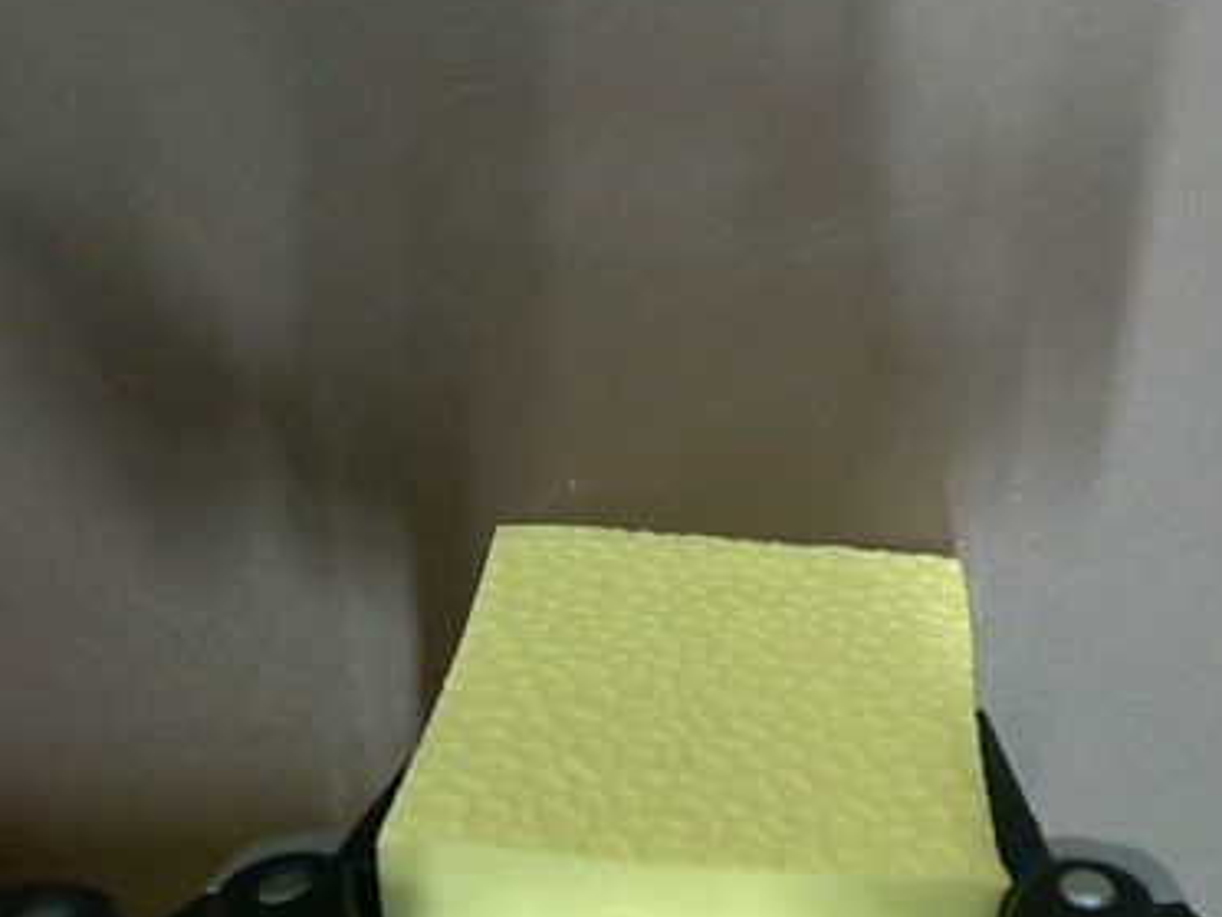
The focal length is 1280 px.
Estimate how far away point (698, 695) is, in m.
0.13
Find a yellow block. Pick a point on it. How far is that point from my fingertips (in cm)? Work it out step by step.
Where the fingertips would meet: at (715, 817), depth: about 16.4 cm
Yellow block: at (688, 856), depth: about 11.2 cm
Ahead = object depth - fingertip depth = 11.2 - 16.4 = -5.2 cm
Right of the fingertips: about 0.1 cm
Down from the fingertips: about -1.6 cm
Straight-line distance = sqrt(ahead^2 + right^2 + down^2) = sqrt((-5.2)^2 + 0.1^2 + (-1.6)^2) = 5.4 cm
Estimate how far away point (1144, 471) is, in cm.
16.3
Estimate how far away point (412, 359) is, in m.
0.15
